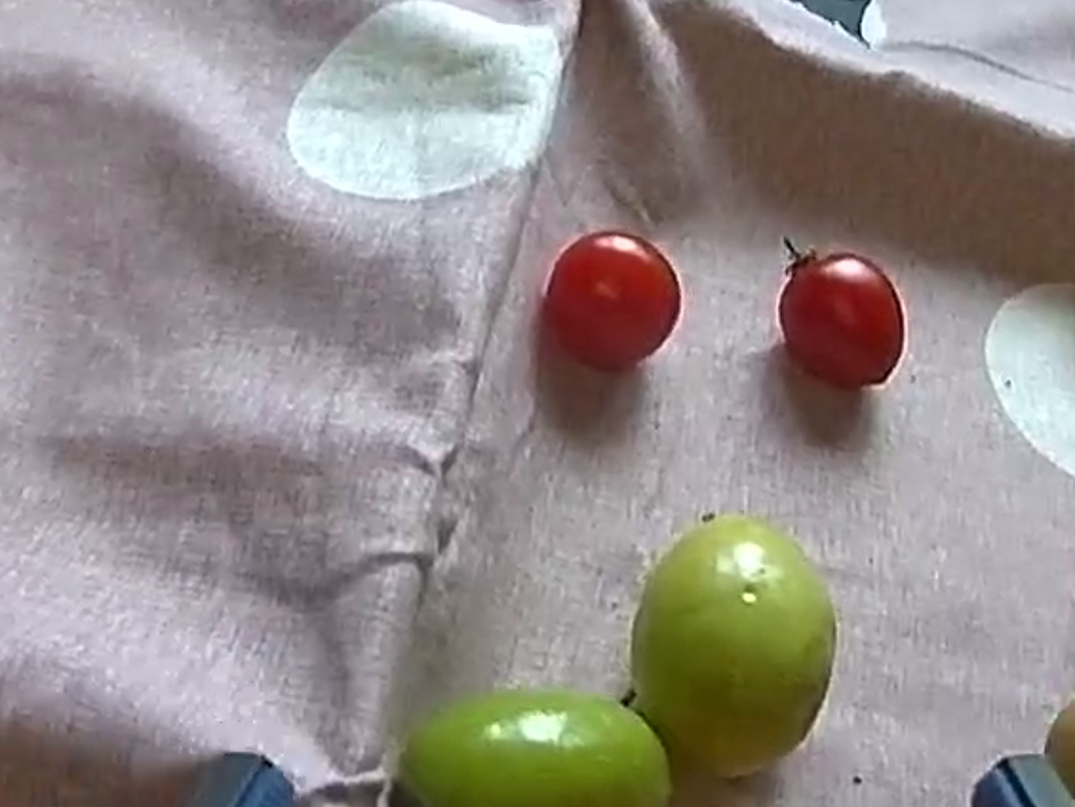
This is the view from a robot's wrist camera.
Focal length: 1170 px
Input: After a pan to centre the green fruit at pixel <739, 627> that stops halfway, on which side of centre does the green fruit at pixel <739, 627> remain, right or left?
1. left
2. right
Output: 2
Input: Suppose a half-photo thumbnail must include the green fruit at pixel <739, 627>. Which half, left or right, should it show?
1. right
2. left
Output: 1
